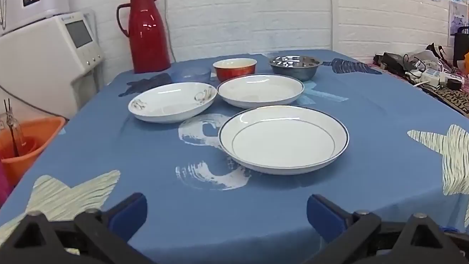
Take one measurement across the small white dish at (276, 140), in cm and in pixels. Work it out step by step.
Actual size ~ 17.4 cm
Edges: (219, 140), (348, 140)
Size in the image = 348 - 219 = 129 px
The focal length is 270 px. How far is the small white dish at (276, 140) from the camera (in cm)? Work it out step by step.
Distance from the camera = focal length * actual size / size in the image = 270 * 17.4 / 129 = 36.4 cm
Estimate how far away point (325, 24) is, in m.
1.017
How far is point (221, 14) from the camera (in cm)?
95.6
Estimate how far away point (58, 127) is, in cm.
70.7
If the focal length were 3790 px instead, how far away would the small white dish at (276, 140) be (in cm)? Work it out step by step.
Distance from the camera = focal length * actual size / size in the image = 3790 * 17.4 / 129 = 511.2 cm
